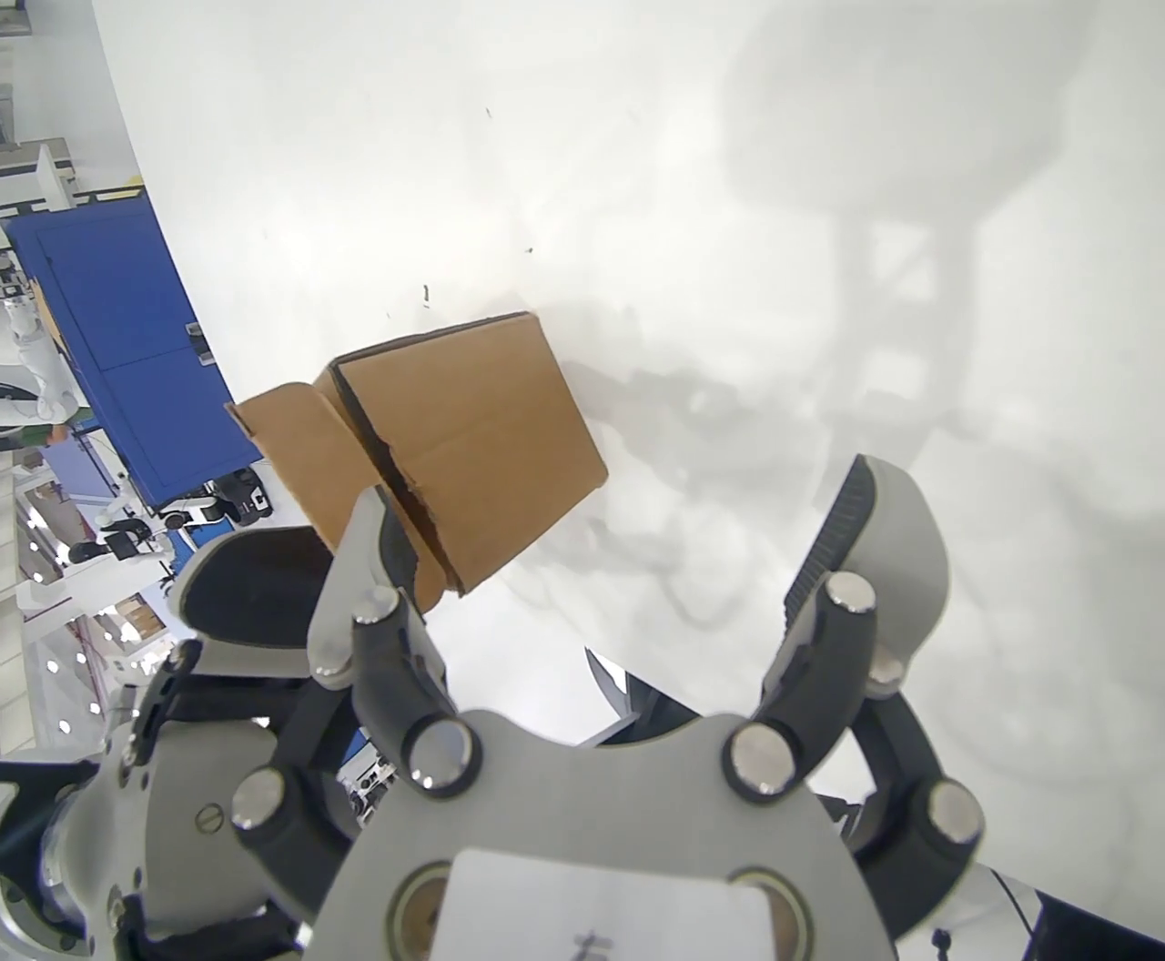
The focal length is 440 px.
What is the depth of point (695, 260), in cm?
12.9
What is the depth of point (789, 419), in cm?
13.4
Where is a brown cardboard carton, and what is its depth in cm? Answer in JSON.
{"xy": [467, 421], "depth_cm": 14.5}
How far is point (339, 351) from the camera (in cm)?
28.6
